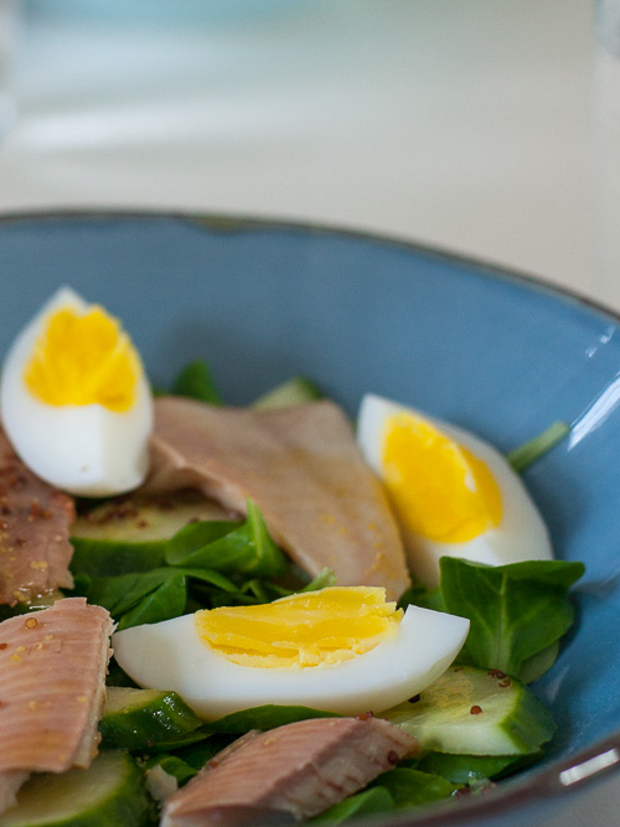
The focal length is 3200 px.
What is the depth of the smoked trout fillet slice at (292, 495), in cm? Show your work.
Edges: (153, 402), (398, 528)
Actual size ≈ 5.5 cm
Size in pixels = √((398 − 153)² + (528 − 402)²) = 276 px
Depth = focal length × actual size ÷ size in pixels = 3200 × 5.5 ÷ 276 = 63.8 cm
